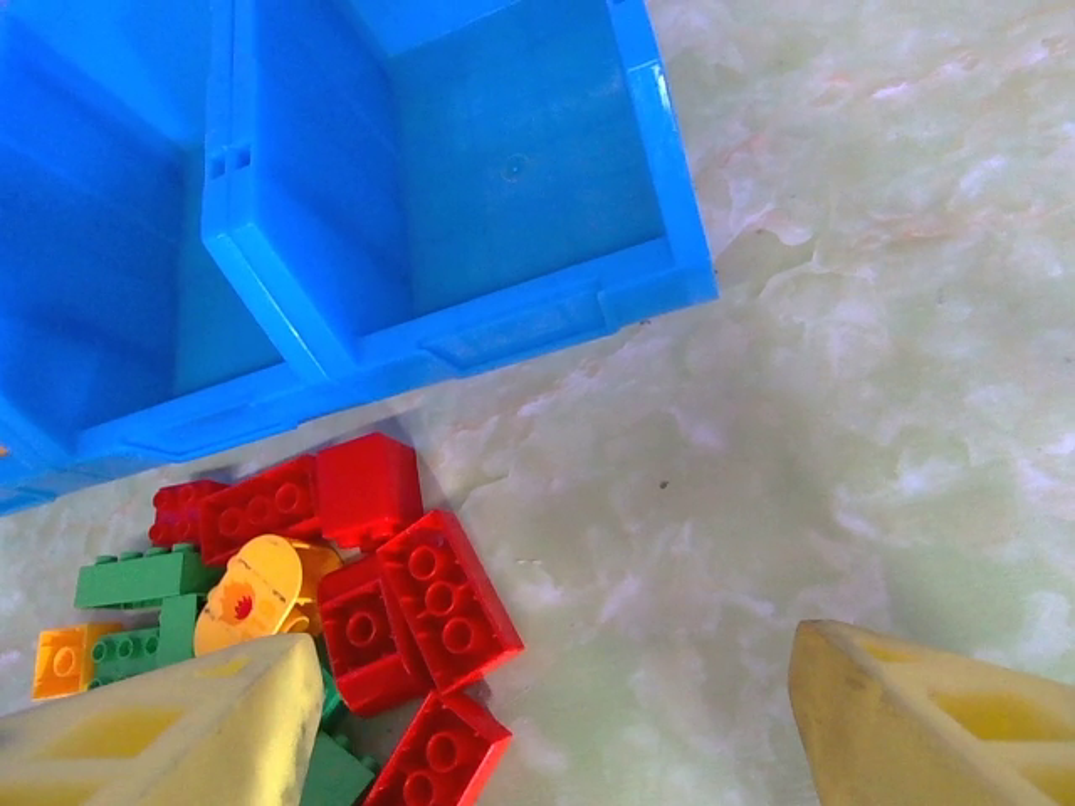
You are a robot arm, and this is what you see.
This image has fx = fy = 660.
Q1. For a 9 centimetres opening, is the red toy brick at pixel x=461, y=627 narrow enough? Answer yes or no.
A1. Yes.

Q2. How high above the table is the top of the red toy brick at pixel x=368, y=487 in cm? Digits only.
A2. 3.2

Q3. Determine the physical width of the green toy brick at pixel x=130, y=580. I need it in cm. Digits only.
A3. 2.3

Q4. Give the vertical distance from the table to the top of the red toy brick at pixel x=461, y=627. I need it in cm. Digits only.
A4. 2.4

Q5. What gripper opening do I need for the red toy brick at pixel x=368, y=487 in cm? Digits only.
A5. 4.2

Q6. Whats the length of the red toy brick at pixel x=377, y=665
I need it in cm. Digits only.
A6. 6.0

